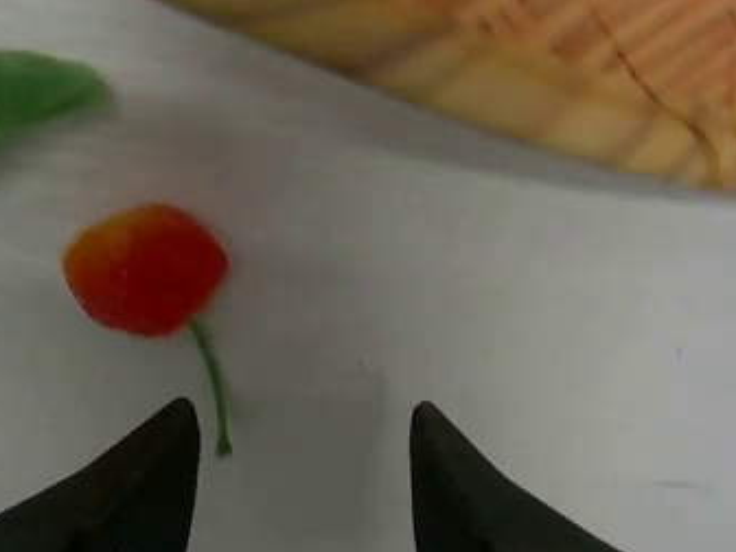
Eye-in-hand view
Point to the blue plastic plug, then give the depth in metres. I can't spot any blue plastic plug.
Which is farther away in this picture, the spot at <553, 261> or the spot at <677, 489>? The spot at <677, 489>.
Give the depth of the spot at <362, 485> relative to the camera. 0.176 m.
